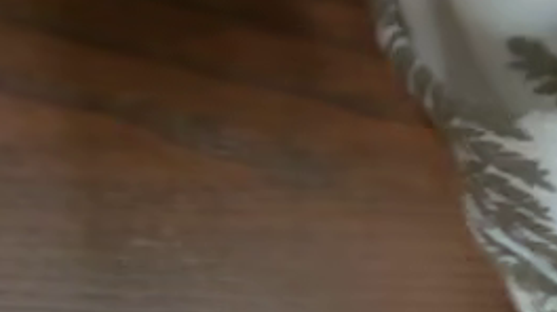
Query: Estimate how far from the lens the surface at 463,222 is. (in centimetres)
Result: 18.7 centimetres.
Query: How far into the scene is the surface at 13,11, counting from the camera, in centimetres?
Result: 16.4 centimetres.
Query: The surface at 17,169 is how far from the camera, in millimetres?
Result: 165 millimetres.
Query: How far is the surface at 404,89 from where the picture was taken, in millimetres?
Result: 182 millimetres.
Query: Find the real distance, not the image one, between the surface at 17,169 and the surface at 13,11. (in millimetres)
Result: 34 millimetres.
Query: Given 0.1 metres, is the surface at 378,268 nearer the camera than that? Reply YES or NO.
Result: NO.
